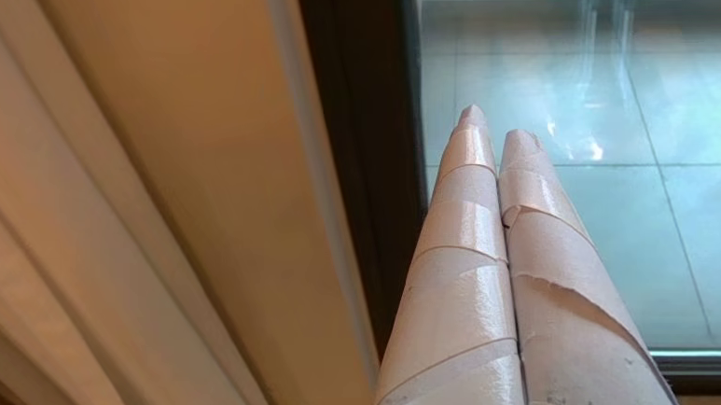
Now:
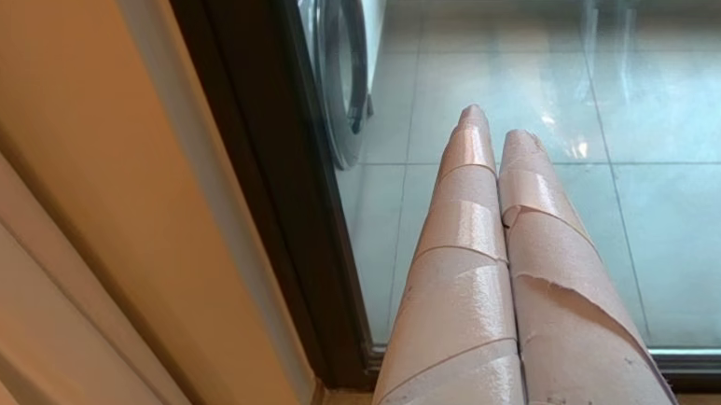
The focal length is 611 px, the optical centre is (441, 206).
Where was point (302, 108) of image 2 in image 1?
[413, 110]
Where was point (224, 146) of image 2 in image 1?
[327, 148]
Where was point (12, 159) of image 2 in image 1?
[128, 161]
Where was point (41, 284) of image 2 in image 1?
[155, 288]
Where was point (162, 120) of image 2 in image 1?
[289, 122]
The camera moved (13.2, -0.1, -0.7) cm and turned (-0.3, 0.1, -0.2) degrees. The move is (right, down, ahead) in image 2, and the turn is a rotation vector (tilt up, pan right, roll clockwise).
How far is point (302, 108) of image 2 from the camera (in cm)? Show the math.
Match in image 1: (413, 110)
Lens distortion: small
Corrected for the turn = (413, 110) rotated by (0.3, -0.1, 0.2) degrees = (412, 107)
Parallax in x = 412 − 302 = 110 px
Pixels from centre = 412 − 441 = -29 px
Depth = (focal length × move right − pixels from centre × move ahead) ÷ parallax = (611 × 13.2 − (-29) × (-0.7)) ÷ 110 = (8065.2 − 20.3) ÷ 110 = 8044.9 ÷ 110 = 73.1 cm
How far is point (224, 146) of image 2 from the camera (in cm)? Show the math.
Match in image 1: (327, 148)
Lens distortion: small
Corrected for the turn = (327, 148) rotated by (0.3, -0.1, 0.2) degrees = (326, 144)
Parallax in x = 326 − 224 = 102 px
Pixels from centre = 326 − 441 = -115 px
Depth = (focal length × move right − pixels from centre × move ahead) ÷ parallax = (611 × 13.2 − (-115) × (-0.7)) ÷ 102 = (8065.2 − 80.5) ÷ 102 = 7984.7 ÷ 102 = 78.3 cm
